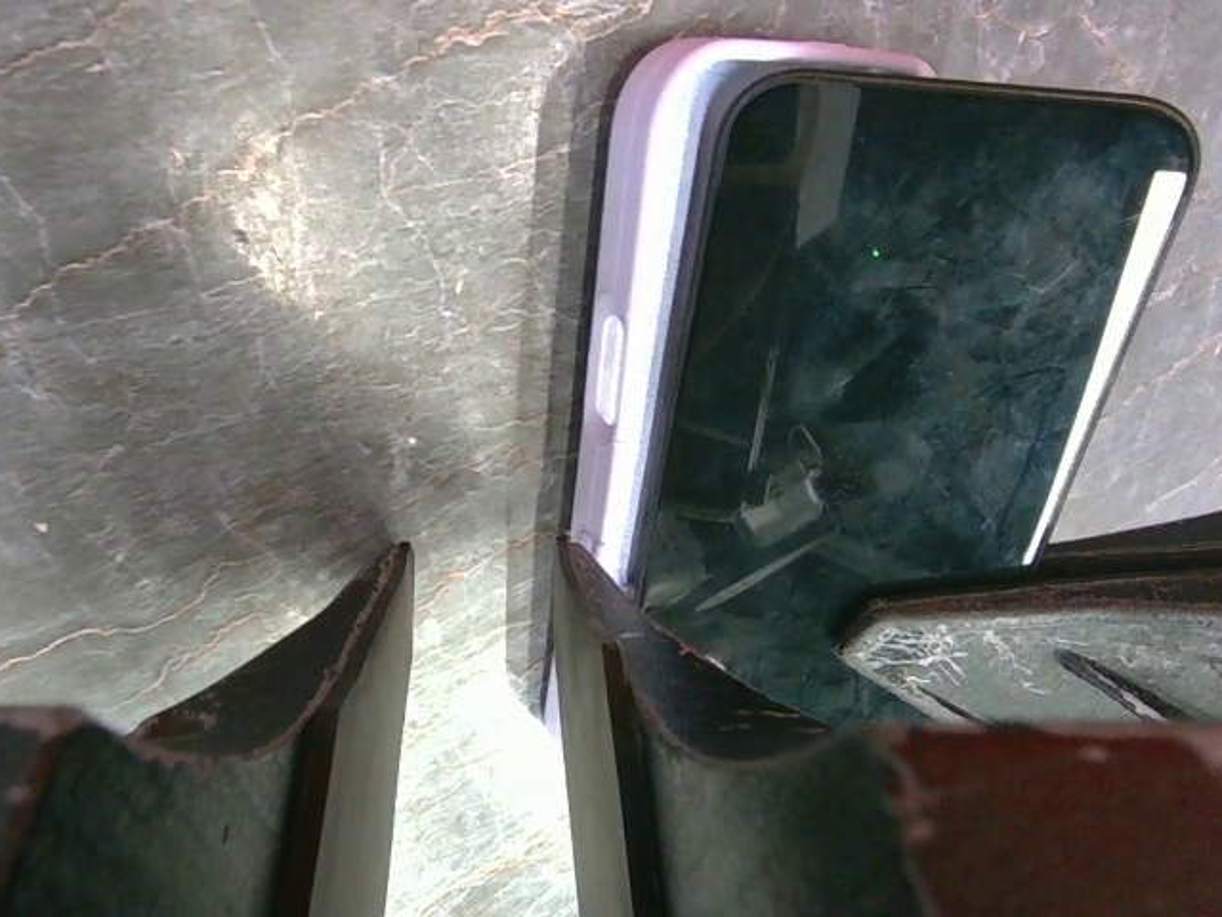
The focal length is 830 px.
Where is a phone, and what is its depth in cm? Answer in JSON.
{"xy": [927, 220], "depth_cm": 13.0}
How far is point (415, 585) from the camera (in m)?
0.156
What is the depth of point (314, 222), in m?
0.119
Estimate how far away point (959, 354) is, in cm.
13.8
